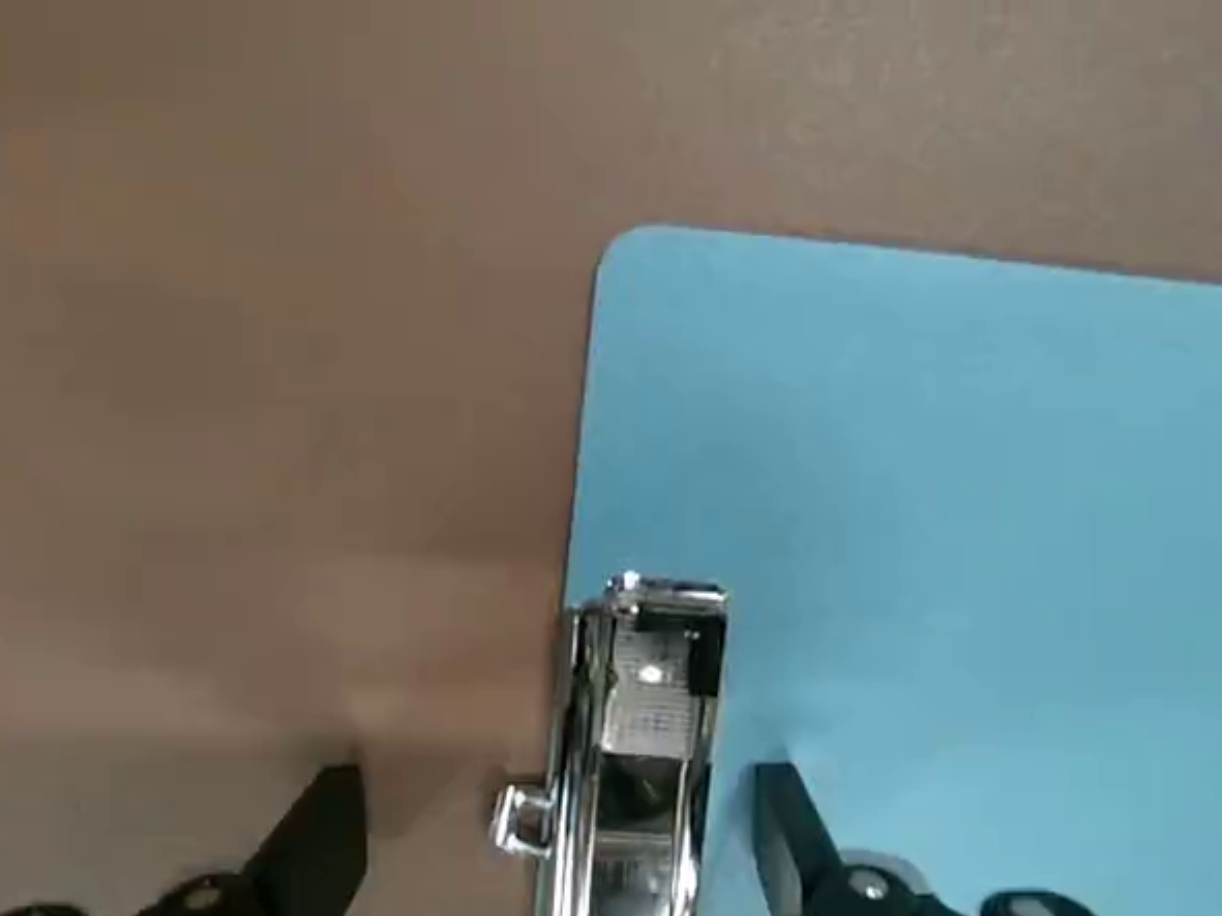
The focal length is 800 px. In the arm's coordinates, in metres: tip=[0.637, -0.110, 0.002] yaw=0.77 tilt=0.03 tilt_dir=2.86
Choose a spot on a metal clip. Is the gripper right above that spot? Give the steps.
Metal clip: at (613, 826)
Where the gripper would land: (564, 780)
Gap right in the picture ≈ 0.010 m
Gap up in the picture ≈ -0.003 m
Picture right, in the arm's axes = (cos(yaw), sin(yaw)) = (cos(0.77), sin(0.77)) = (0.718, 0.696)
Picture up, in the arm's axes = (-sin(yaw), cos(yaw)) = (-0.696, 0.718)
Move = gap right × picture right + gap up × picture up = 0.010 × (0.718, 0.696) + (-0.003) × (-0.696, 0.718) = (0.009, 0.005) m
Target = tip + move = (0.637, -0.110) + (0.009, 0.005) = (0.646, -0.105) m
Length of the move = √(0.009² + 0.005²) = 0.010 m
Lined up (within 0.02 m)? 0.010 < 0.02, so yes
